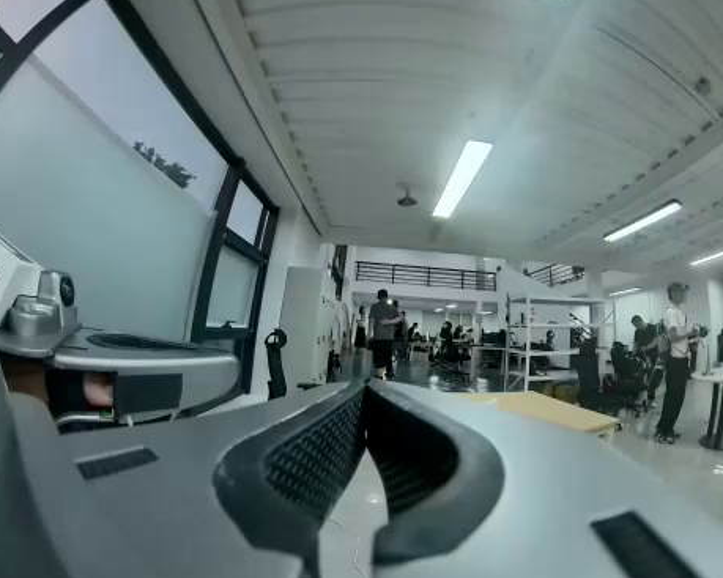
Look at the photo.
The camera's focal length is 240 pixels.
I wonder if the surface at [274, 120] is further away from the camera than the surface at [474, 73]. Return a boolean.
True
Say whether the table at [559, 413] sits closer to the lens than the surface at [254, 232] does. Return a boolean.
True
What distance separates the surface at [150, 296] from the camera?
1.23 m.
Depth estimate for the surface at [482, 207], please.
2.69 m.
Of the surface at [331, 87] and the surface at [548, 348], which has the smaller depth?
The surface at [331, 87].
